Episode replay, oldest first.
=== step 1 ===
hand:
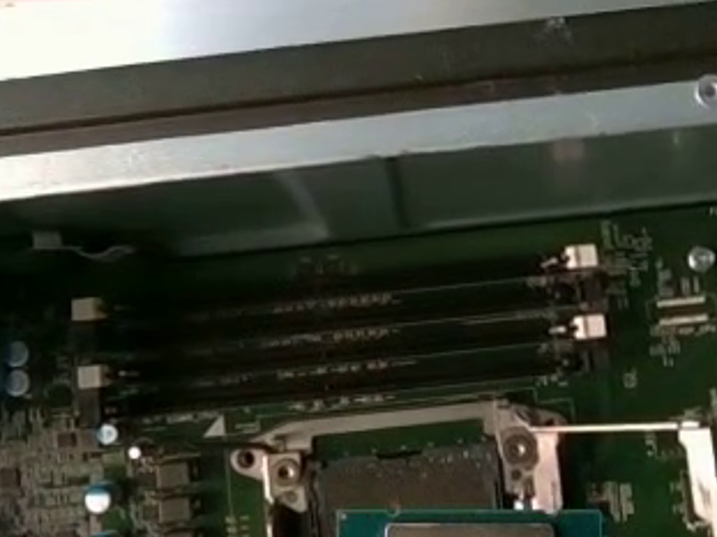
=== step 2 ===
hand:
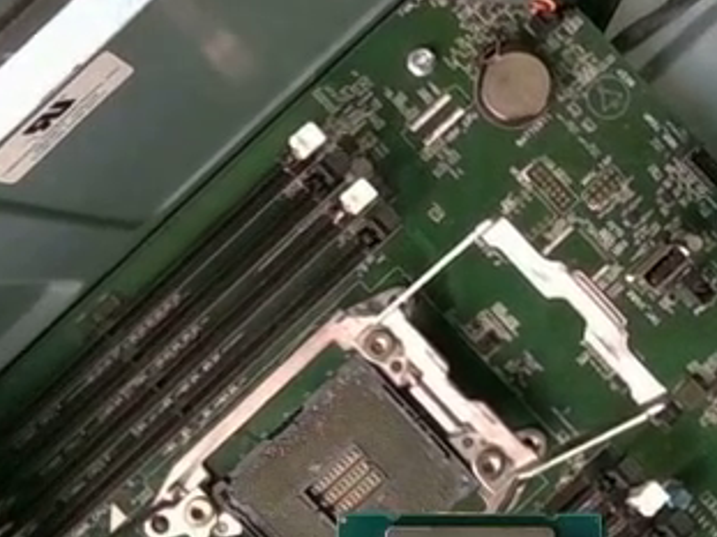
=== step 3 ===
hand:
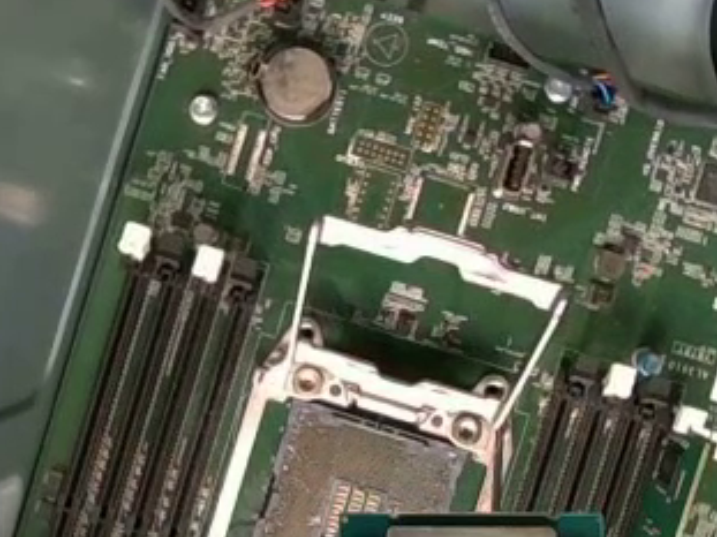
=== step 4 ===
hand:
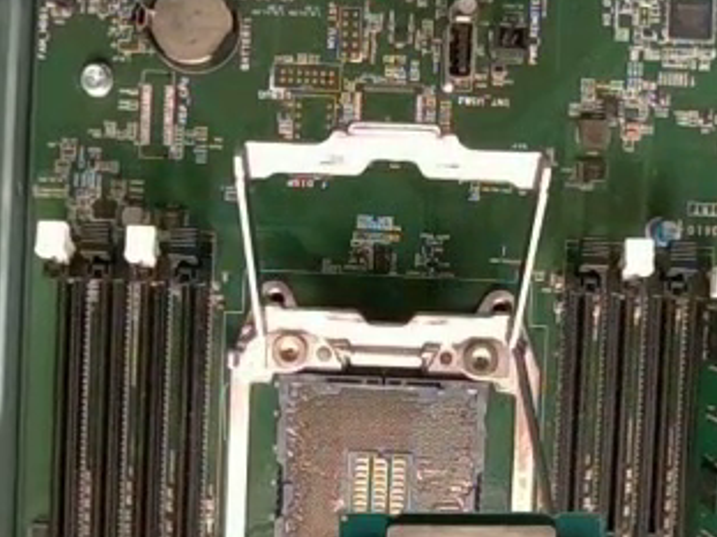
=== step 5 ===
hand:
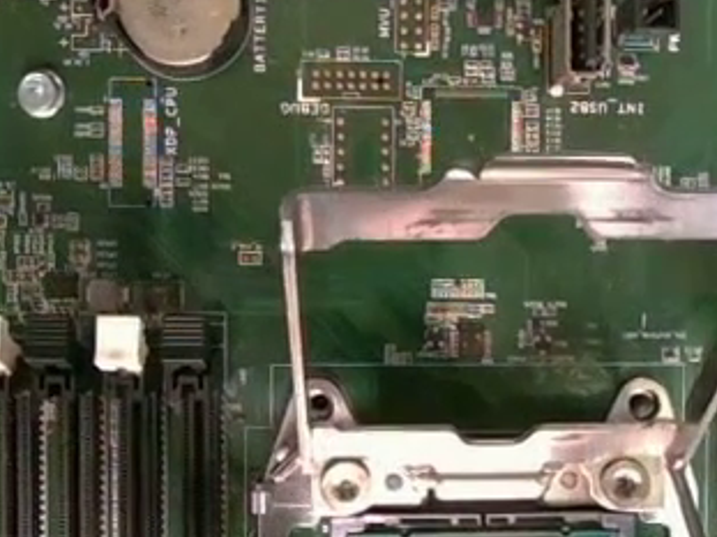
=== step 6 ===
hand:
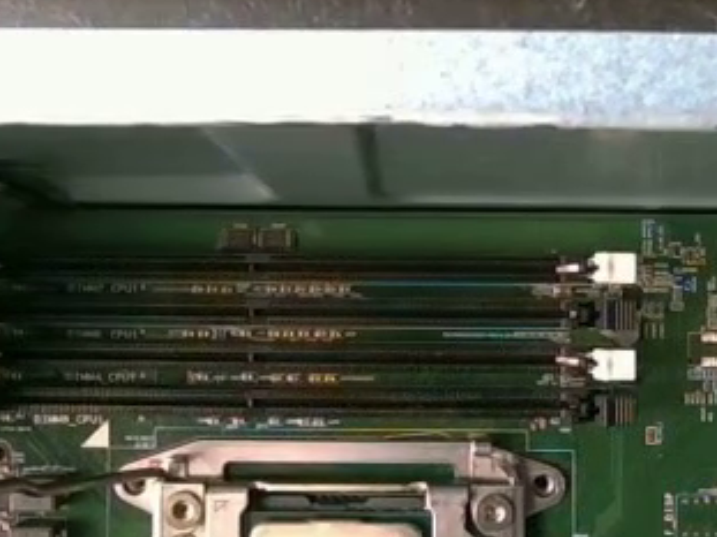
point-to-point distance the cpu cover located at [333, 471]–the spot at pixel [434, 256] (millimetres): 54
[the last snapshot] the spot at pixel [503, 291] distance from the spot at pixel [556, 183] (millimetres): 34
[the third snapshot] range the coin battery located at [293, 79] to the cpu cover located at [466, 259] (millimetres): 70
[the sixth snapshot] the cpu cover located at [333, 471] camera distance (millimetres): 208
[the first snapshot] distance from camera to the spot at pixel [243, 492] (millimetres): 281
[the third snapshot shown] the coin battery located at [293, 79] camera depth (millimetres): 256
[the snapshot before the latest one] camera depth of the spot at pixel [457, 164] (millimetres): 155
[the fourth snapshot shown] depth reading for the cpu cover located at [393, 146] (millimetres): 222
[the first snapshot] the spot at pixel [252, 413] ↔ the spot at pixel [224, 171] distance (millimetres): 157
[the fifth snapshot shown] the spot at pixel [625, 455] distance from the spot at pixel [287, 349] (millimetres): 60
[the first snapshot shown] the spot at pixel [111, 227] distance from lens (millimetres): 257
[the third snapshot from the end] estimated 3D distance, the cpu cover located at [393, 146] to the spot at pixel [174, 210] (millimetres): 56
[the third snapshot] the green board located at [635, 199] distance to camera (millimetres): 256
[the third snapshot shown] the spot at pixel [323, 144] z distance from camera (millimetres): 260
